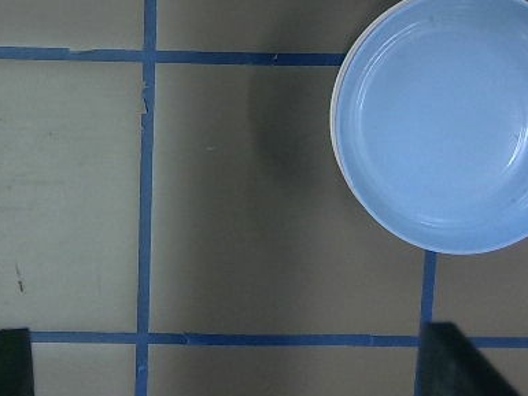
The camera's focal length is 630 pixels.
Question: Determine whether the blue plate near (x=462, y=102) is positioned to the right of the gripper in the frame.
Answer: yes

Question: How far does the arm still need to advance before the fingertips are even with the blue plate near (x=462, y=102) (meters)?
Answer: It's 0.357 m.

